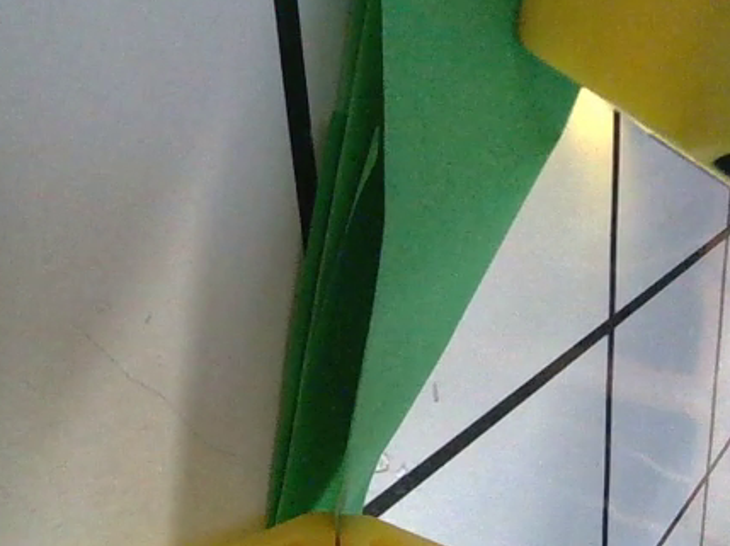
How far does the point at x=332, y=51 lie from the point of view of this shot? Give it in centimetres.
8.9 centimetres
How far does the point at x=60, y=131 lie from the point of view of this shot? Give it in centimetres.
6.4 centimetres
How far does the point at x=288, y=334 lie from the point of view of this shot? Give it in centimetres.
9.0 centimetres
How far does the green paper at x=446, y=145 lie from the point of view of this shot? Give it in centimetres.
9.5 centimetres
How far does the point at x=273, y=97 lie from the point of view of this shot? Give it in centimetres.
8.3 centimetres
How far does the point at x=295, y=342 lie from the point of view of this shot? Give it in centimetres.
9.1 centimetres
